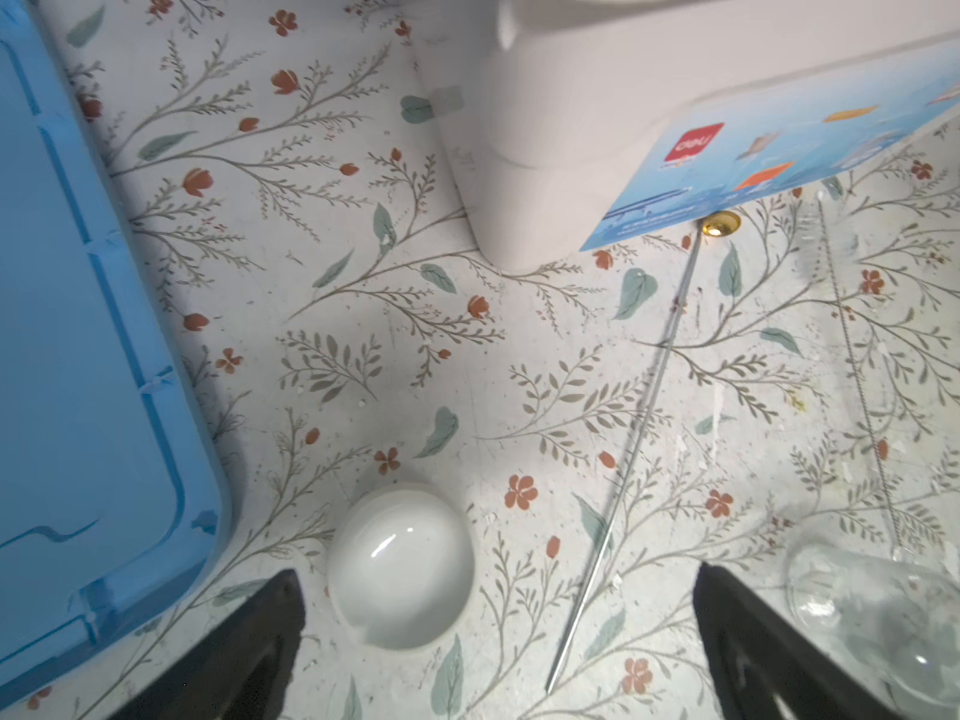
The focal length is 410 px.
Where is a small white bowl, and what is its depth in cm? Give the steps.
Position in the image: (404, 567)
Edge pixels: (326, 576), (474, 557)
Span in pixels = √((474 - 326)² + (576 - 557)²) = 149 px
Actual span ≈ 6.2 cm
Distance = focal length · actual span / span in pixels = 410 · 6.2 / 149 = 17.1 cm
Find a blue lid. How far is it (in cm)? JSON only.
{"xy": [48, 374], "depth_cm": 18.8}
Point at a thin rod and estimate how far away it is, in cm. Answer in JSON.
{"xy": [633, 452], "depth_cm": 21.3}
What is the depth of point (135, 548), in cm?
17.7
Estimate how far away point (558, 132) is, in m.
0.091
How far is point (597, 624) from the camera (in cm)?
19.5
